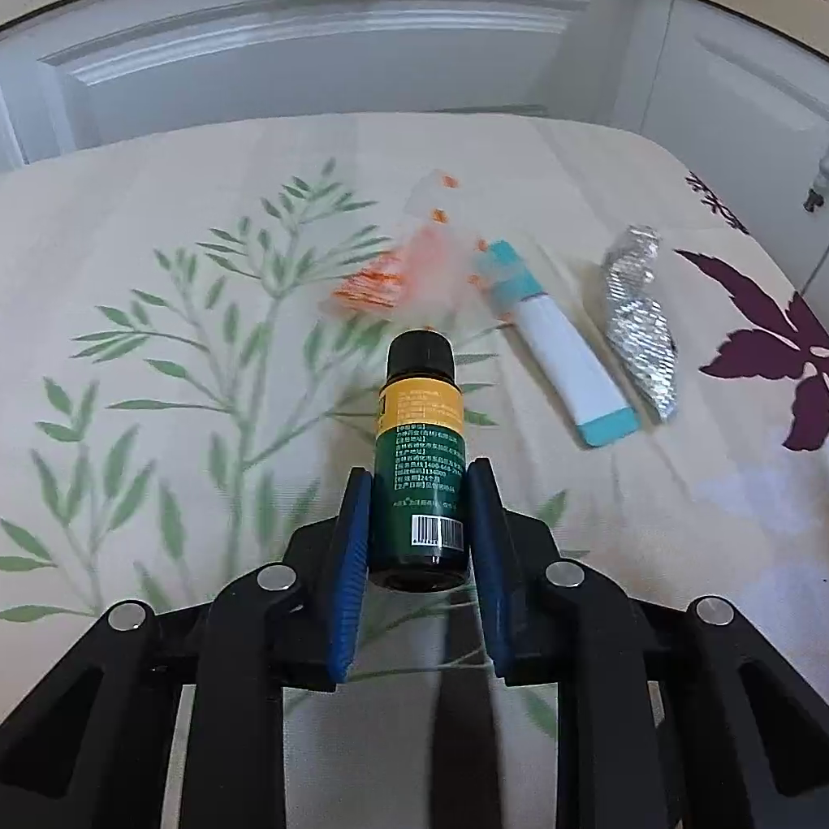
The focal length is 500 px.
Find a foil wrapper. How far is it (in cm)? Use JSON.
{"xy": [639, 335], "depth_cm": 16.3}
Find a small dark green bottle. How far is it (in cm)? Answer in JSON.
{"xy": [418, 537], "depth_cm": 9.8}
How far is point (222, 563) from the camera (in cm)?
11.6
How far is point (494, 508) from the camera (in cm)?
9.6
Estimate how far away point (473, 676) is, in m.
0.101
